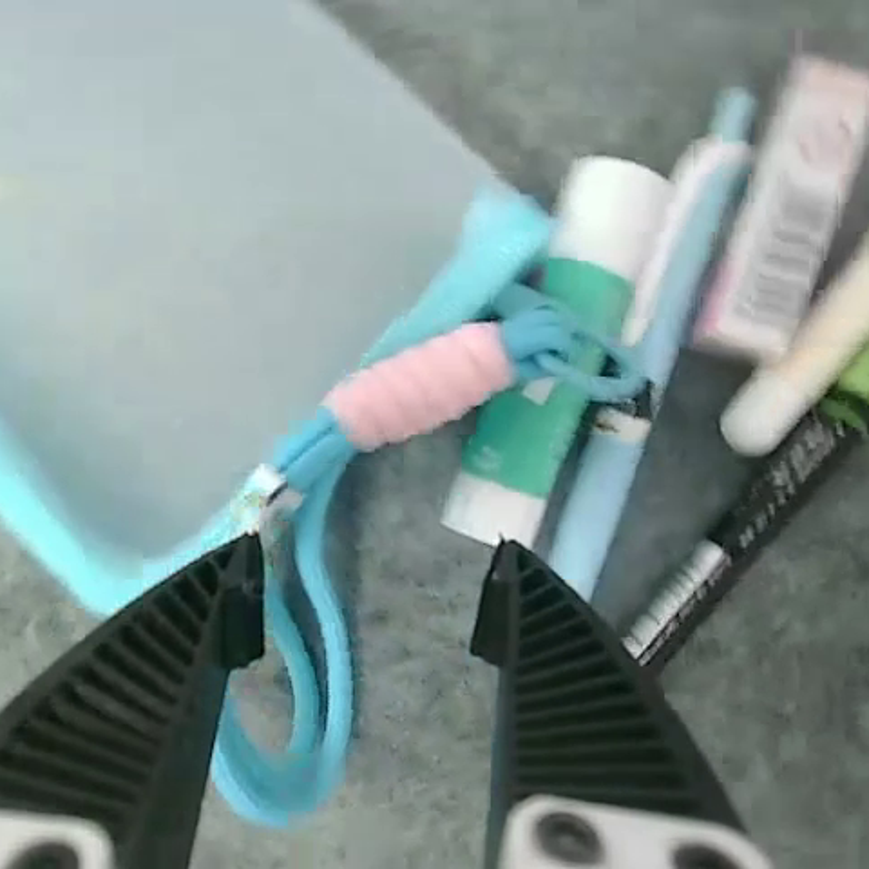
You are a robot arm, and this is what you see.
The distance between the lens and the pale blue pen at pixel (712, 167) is 7.1in.
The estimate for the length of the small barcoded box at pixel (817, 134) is 2.6in.
